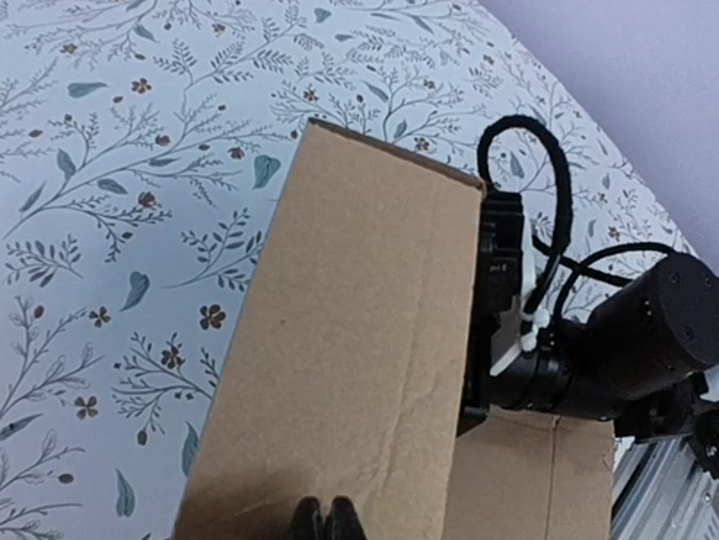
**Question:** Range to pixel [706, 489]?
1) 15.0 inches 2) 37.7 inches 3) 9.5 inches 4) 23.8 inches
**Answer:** 1) 15.0 inches

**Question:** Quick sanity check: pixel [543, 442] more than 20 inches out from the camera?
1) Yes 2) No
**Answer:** 2) No

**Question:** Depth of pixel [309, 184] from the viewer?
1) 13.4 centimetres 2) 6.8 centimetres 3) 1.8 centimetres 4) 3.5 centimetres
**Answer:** 1) 13.4 centimetres

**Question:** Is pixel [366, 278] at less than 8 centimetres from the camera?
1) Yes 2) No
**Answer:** 2) No

